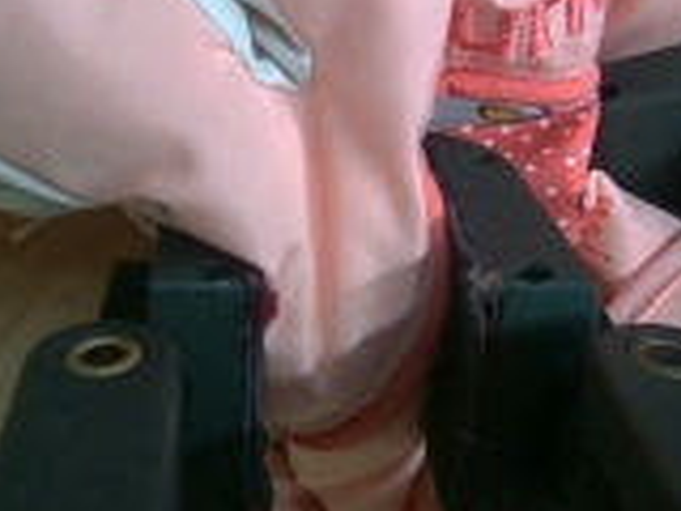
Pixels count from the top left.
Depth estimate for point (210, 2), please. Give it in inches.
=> 2.9 inches
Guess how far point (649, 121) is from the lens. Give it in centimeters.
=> 9.2 centimeters
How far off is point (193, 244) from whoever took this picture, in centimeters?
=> 8.1 centimeters
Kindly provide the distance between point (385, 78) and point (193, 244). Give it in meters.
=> 0.022 meters
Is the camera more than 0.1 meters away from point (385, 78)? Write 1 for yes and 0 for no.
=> 0
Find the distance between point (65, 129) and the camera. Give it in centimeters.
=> 7.2 centimeters
